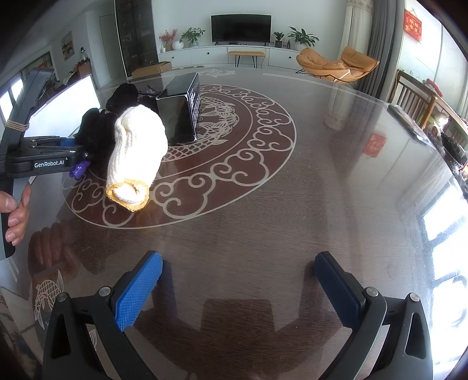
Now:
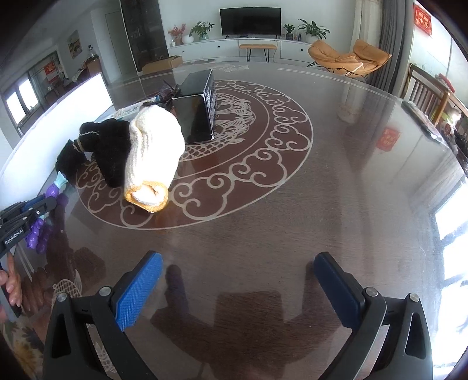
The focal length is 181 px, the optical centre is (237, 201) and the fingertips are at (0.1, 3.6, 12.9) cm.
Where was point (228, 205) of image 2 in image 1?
[209, 204]
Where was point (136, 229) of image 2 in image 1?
[117, 229]
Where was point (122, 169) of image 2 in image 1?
[105, 167]
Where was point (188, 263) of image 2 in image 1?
[168, 262]
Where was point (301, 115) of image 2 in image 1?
[285, 117]
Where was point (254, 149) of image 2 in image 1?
[237, 150]
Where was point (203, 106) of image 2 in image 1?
[186, 107]
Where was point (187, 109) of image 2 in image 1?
[172, 112]
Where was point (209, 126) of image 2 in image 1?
[192, 127]
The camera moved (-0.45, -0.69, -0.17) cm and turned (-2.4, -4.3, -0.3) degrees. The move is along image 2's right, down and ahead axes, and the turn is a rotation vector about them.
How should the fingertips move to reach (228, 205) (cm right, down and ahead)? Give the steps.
Same point in image 1: (209, 204)
Lens distortion: small
With the camera's turn undone = (209, 204) rotated by (2.4, 4.3, 0.3) degrees = (223, 196)
Shift in y = 196 - 205 = -9 px, too small to triangulate
Depth ≈ 14.3 cm
Right of the camera = (x - centre x) * depth / focal length = (228 - 237) * 14.3 / 181 = -0.7 cm
Down from the camera = (y - centre y) * depth / focal length = (205 - 201) * 14.3 / 181 = 0.3 cm
Offset = (right, down, depth) - fingertips = (-0.7, 0.3, 14.3) - (0.1, 3.6, 12.9) = (-0.8, -3.3, 1.4) cm
Between the fingers? no
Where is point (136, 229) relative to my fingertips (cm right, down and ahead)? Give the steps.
Same point in image 1: (117, 229)
Lens distortion: too large to triangulate
Depth ≈ 13.5 cm
Right of the camera ≈ -8.5 cm
Down from the camera ≈ 2.4 cm
Offset = (right, down, depth) - fingertips = (-8.5, 2.4, 13.5) - (0.1, 3.6, 12.9) = (-8.6, -1.2, 0.6) cm
Between the fingers? no
